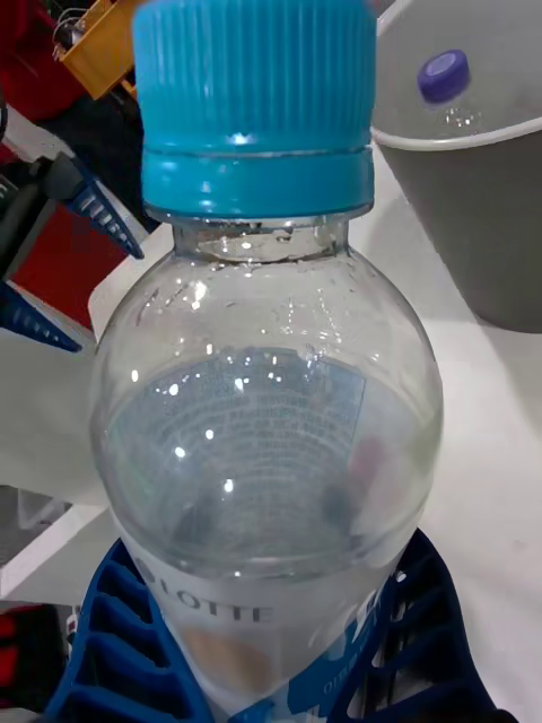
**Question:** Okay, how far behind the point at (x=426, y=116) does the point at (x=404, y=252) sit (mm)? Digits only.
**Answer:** 216

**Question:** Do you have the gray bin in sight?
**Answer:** yes

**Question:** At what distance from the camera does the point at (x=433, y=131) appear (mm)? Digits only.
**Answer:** 300

